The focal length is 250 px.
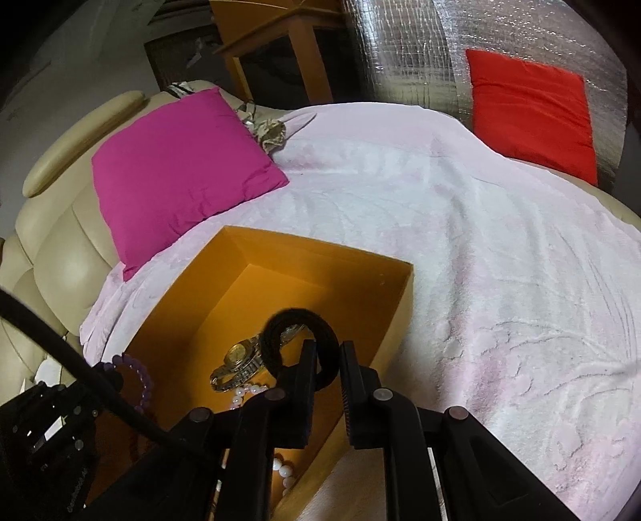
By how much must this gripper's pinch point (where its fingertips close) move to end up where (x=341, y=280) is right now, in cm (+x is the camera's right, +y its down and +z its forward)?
(1.3, -3.8, 7.5)

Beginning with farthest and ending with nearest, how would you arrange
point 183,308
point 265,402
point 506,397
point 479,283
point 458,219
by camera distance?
1. point 458,219
2. point 183,308
3. point 479,283
4. point 506,397
5. point 265,402

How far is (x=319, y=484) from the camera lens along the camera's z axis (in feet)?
0.399

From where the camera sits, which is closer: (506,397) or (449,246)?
(506,397)

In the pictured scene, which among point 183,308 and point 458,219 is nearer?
point 183,308

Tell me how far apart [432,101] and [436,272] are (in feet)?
2.641

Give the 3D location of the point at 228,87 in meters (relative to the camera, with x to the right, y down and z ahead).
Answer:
(-0.406, -0.823, 0.735)

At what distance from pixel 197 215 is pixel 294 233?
8.83 inches

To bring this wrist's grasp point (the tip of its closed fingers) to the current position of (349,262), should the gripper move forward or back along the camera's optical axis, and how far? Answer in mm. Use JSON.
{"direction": "forward", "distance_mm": 51}

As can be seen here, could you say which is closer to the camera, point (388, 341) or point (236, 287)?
point (388, 341)

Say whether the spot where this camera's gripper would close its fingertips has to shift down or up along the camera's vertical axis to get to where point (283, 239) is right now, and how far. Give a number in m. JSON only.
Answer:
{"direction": "up", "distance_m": 0.073}

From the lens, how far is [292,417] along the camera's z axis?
2.92 inches

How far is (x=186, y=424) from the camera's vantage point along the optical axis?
0.061 meters

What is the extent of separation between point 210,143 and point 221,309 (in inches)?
14.04

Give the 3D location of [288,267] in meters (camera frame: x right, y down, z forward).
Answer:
(-0.036, -0.015, 0.241)

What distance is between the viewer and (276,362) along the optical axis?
12.8 centimetres

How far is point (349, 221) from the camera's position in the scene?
301mm

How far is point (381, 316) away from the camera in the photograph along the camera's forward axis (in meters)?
0.196

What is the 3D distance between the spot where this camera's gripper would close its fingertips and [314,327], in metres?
0.014

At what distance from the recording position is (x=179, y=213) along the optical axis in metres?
0.382

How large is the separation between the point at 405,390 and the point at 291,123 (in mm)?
586

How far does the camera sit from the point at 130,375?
17.4cm

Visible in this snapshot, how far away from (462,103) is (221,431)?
973mm

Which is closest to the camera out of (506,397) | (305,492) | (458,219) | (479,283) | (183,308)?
(305,492)

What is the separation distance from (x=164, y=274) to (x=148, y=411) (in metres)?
0.236

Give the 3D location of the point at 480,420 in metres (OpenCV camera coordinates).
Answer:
(0.108, 0.095, 0.125)

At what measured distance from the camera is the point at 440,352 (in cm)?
16.9
